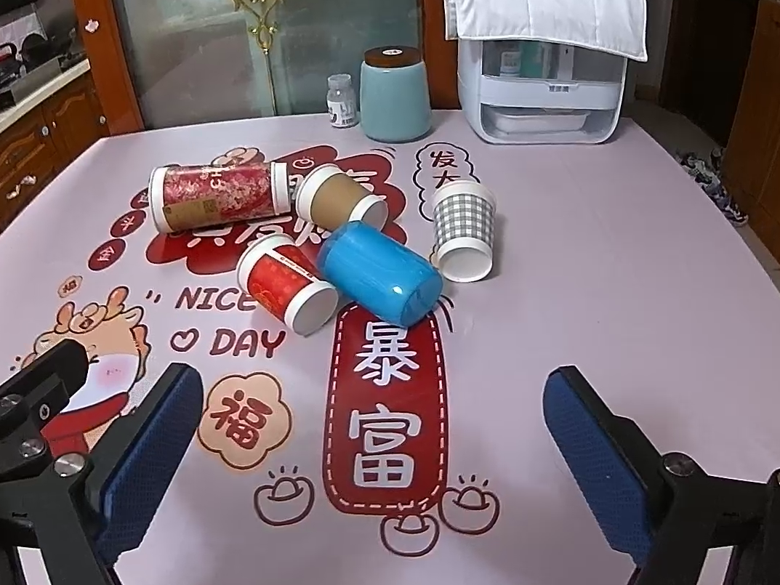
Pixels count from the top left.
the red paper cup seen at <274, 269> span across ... 5.8 cm
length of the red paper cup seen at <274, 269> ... 9.9 cm
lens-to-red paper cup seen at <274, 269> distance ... 38.7 cm
